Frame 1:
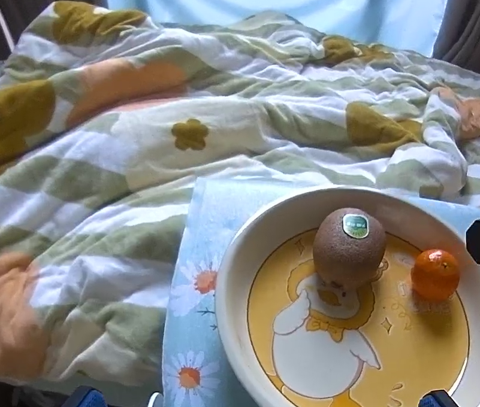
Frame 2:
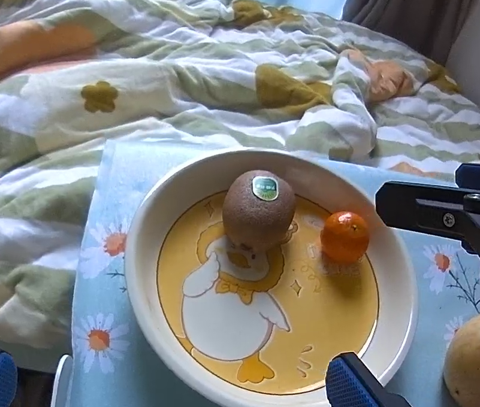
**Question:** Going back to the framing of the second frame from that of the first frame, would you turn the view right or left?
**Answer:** right

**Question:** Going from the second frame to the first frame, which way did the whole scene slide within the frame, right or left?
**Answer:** right

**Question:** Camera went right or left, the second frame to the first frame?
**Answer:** left

